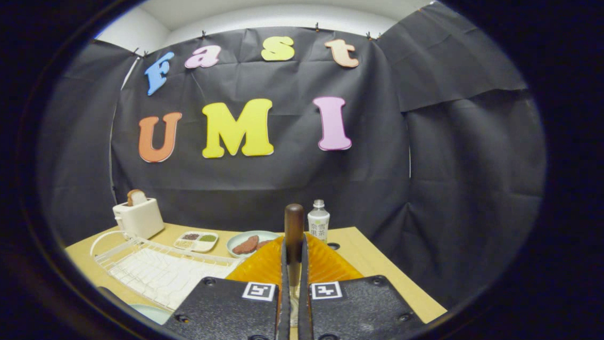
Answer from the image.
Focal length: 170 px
Where along the depth axis is the dark brown spoon handle at column 294, row 223, counting from the camera?
Answer:
4.3 inches
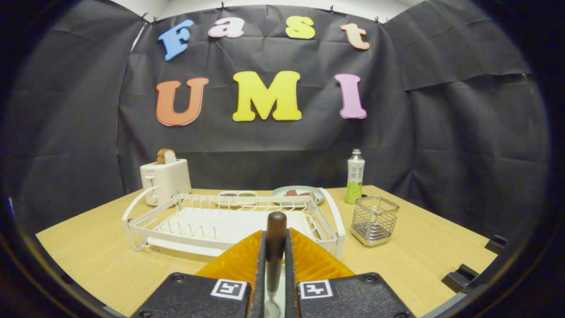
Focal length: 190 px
Where along the depth axis is the green bottle at column 355, row 177, counting from the camera?
Answer:
23.4 inches
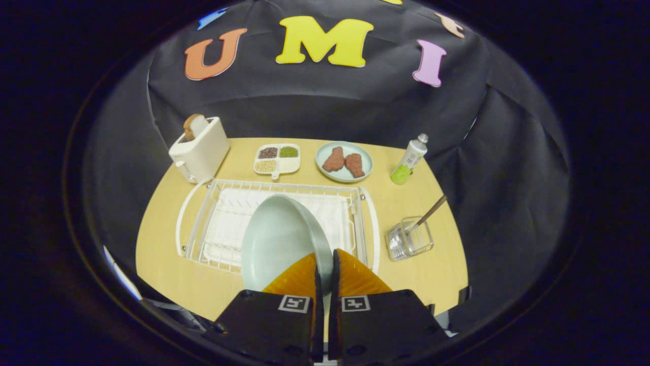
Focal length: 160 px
Where along the depth axis is point column 213, row 236, counting from the camera?
Answer:
13.1 inches
